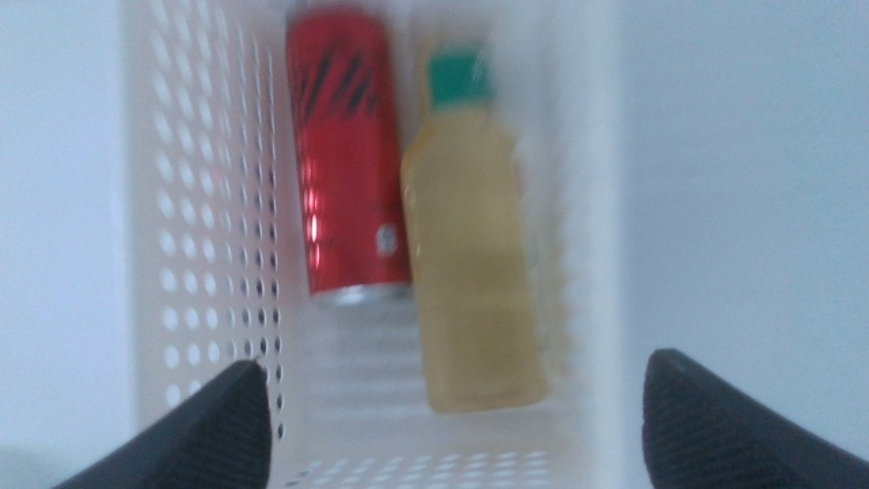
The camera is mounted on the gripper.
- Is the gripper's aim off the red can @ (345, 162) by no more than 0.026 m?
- No
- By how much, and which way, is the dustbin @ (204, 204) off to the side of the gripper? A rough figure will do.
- It's 0.11 m to the left.
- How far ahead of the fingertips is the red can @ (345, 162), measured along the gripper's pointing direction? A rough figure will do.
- I'd say 0.18 m.
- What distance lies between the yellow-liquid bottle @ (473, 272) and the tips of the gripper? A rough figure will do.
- Approximately 0.16 m.
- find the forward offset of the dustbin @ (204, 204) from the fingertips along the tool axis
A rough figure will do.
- The dustbin @ (204, 204): 0.17 m.
